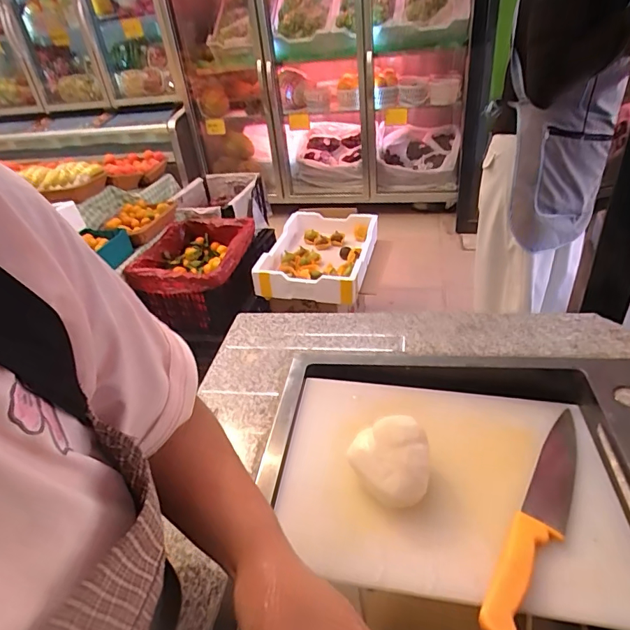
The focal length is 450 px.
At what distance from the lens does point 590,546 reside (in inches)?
17.55

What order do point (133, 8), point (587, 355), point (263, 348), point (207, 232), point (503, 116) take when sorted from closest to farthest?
point (587, 355) < point (263, 348) < point (503, 116) < point (207, 232) < point (133, 8)

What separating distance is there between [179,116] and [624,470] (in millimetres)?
2377

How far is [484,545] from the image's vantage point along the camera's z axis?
1.443 ft

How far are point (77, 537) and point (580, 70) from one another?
2.985 ft

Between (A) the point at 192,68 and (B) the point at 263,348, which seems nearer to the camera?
(B) the point at 263,348

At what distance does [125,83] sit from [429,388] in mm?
2418

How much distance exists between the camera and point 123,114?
2.380 meters

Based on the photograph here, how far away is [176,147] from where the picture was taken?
234.9 centimetres

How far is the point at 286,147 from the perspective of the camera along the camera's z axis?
2588mm

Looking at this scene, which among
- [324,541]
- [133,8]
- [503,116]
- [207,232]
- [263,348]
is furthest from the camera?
[133,8]

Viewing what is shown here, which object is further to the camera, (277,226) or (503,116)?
(277,226)

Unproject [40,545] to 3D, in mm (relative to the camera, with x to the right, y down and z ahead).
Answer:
(-121, 102, 199)

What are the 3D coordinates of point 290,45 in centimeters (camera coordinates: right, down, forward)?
(-10.4, -116.6, 195.4)

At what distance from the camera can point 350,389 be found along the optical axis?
644mm

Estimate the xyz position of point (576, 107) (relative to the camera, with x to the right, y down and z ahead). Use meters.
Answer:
(0.464, -0.368, 0.801)

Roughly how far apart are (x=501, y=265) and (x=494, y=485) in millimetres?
873

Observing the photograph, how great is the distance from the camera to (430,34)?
1344 millimetres

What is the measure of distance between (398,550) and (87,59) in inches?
104.50

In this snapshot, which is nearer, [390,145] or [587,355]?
[587,355]

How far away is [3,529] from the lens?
0.189 m

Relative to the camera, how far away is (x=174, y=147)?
92.50 inches

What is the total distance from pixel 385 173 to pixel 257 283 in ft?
3.720
